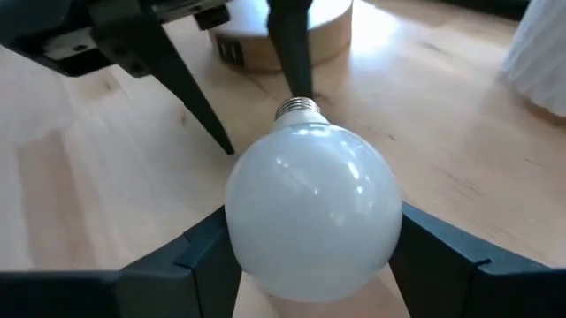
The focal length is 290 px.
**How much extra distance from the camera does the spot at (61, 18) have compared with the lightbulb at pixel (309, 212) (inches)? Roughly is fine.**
2

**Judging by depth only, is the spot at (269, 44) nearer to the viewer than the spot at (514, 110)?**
No.

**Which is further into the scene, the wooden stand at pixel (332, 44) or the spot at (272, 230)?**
wooden stand at pixel (332, 44)

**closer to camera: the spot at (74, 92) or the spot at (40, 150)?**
spot at (40, 150)

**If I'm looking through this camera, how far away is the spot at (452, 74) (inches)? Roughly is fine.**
9

